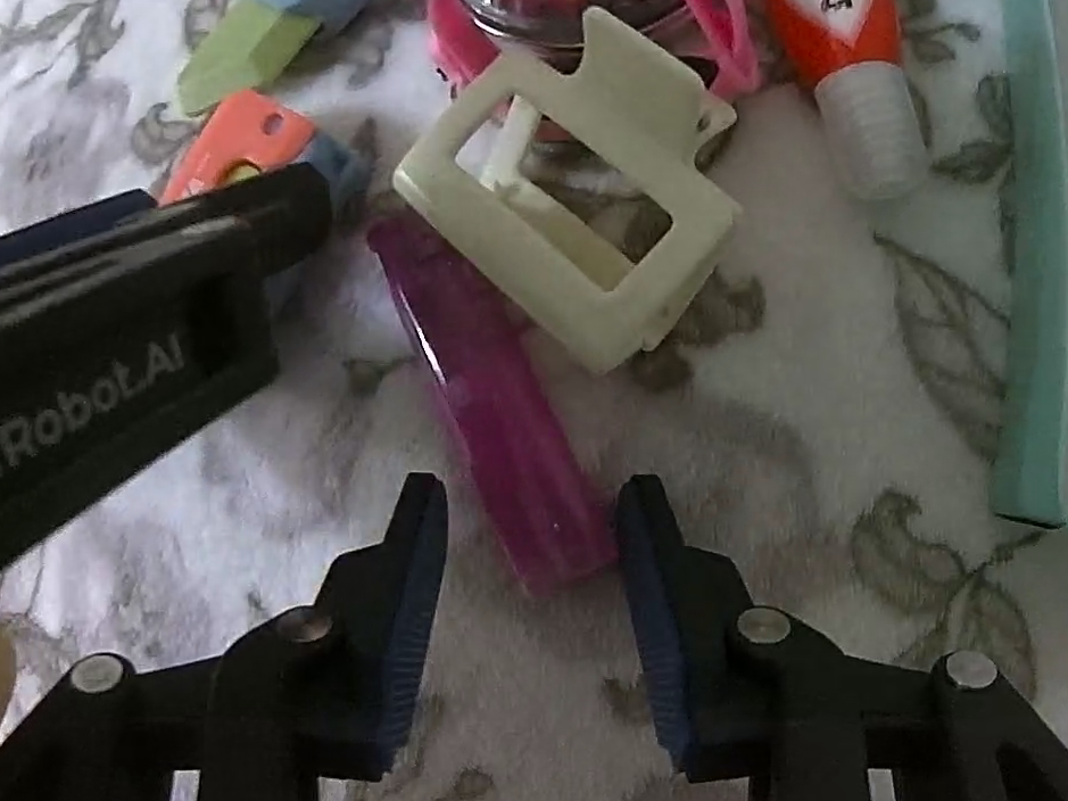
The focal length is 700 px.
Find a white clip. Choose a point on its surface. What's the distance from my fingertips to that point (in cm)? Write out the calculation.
Where the fingertips would meet: pixel (530, 502), depth ≈ 12.9 cm
White clip: pixel (635, 101), depth ≈ 10.9 cm
Forward = object depth − fingertip depth = 10.9 − 12.9 = -2.0 cm
Right of the fingertips ≈ 1.7 cm
Down from the fingertips ≈ -7.0 cm
Straight-line distance = √(forward² + right² + down²) = √((-2.0)² + 1.7² + (-7.0)²) = 7.5 cm
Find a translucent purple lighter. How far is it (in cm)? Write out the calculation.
Location: (553, 522)
Edges: (443, 418), (535, 372)
Size in pixels = √((535 − 443)² + (418 − 372)²) = 103 px
Real size ≈ 1.8 cm
Distance = focal length × real size ÷ size in pixels = 700 × 1.8 ÷ 103 = 12.2 cm
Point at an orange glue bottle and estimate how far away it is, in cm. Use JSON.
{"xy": [830, 3], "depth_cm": 11.8}
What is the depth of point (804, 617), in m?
0.111
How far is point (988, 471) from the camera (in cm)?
10.9
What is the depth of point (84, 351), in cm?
5.2
